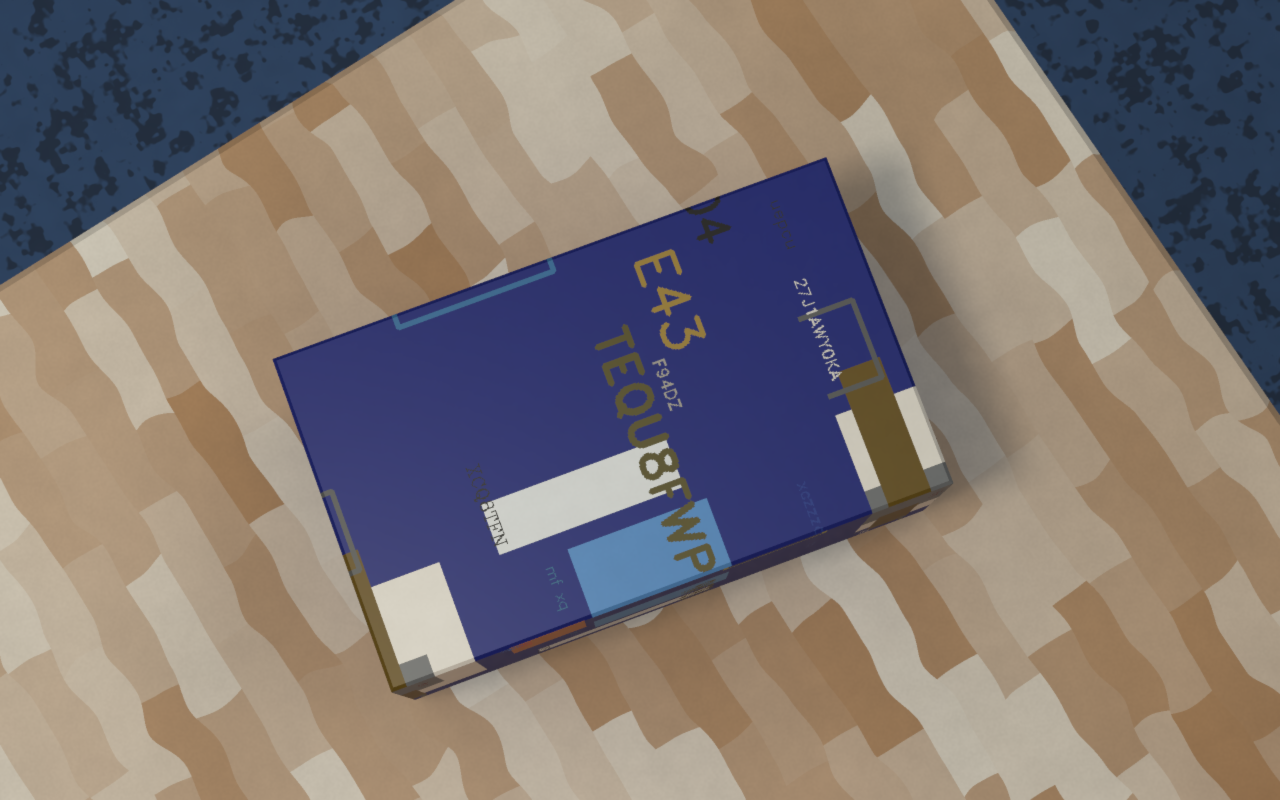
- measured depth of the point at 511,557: 56.5 cm
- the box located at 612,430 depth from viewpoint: 56.8 cm
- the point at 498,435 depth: 56.8 cm
